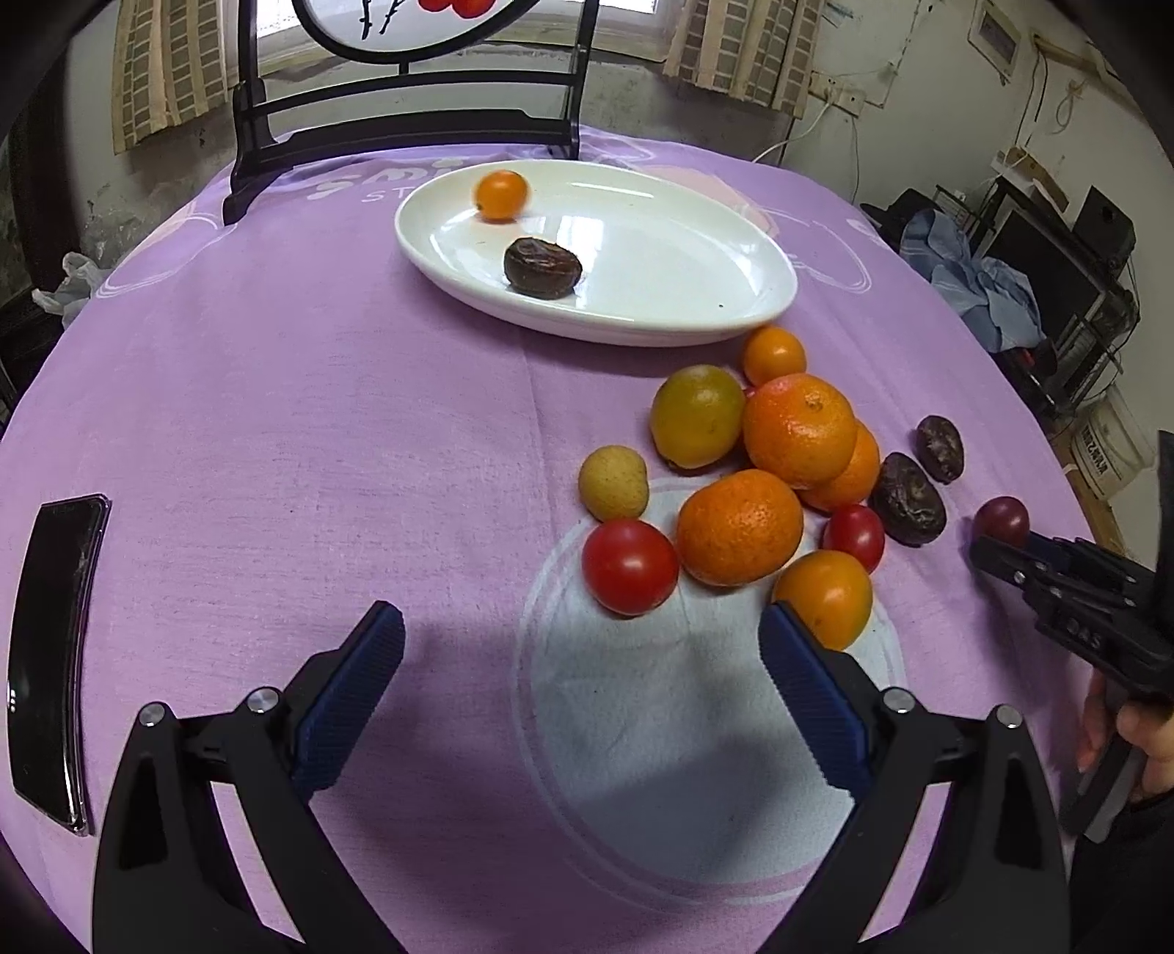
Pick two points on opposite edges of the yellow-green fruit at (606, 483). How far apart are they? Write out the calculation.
Real size ≈ 2.5 cm
Endpoints: (577, 486), (648, 479)
Size in pixels = √((648 − 577)² + (486 − 479)²) = 71 px
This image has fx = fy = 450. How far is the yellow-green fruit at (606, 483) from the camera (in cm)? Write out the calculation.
Depth = focal length × real size ÷ size in pixels = 450 × 2.5 ÷ 71 = 15.8 cm
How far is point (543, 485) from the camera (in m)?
0.170
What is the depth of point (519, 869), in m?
0.094
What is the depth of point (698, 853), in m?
0.102
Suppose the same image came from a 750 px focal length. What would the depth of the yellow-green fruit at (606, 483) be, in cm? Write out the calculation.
Depth = focal length × real size ÷ size in pixels = 750 × 2.5 ÷ 71 = 26.4 cm
